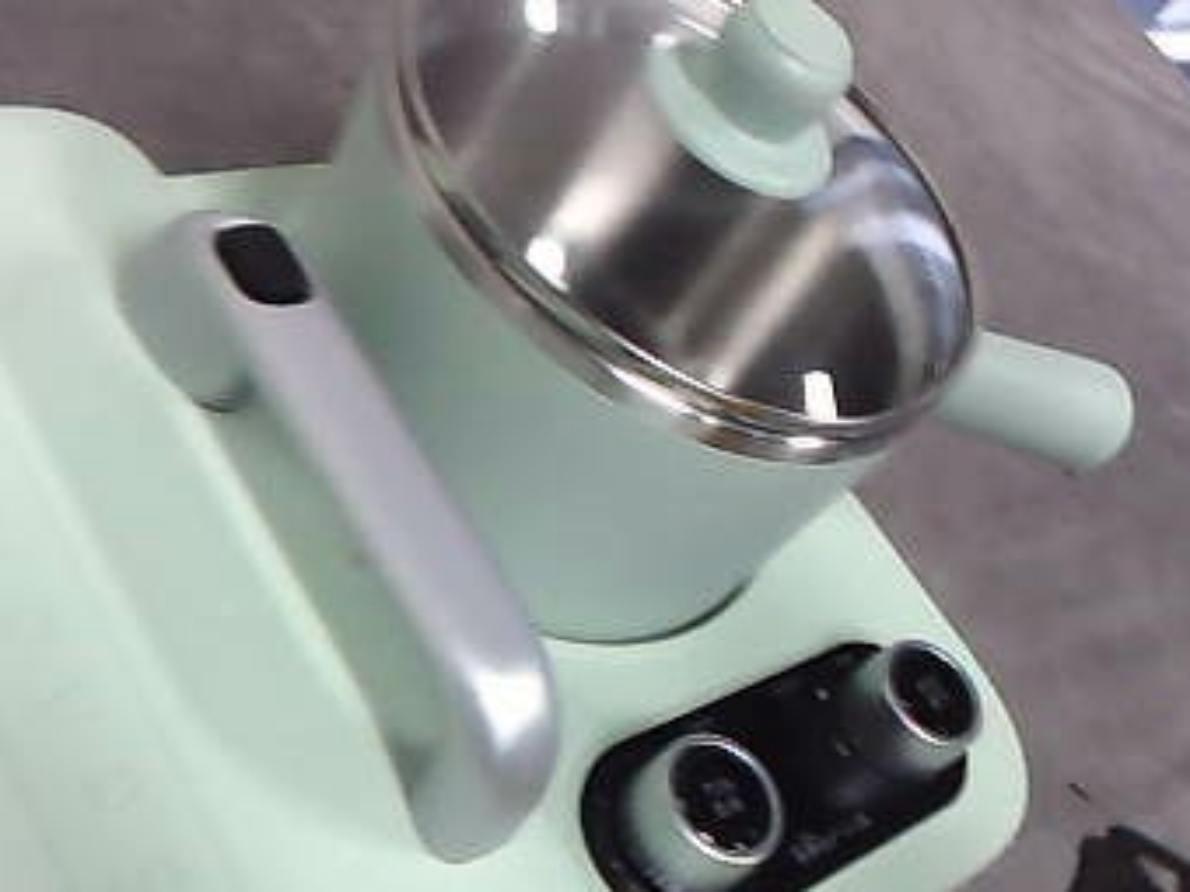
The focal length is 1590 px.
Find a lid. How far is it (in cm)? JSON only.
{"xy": [652, 152], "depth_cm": 35.3}
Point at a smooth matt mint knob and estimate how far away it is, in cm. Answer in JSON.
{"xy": [747, 92], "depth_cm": 34.8}
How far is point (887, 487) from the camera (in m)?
0.585
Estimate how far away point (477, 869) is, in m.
0.303
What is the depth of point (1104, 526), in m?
0.632
